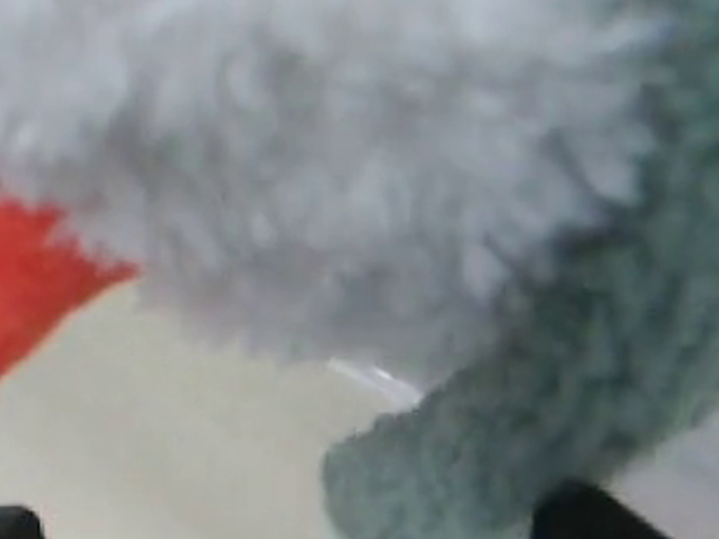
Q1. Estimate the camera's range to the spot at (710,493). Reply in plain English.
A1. 24.1 cm, roughly.

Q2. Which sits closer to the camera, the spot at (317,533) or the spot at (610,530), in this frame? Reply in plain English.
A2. The spot at (610,530) is closer to the camera.

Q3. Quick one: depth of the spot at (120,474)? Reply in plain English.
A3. Estimated at 27.3 cm.

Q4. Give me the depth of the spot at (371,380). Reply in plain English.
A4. Its depth is about 25.7 cm.

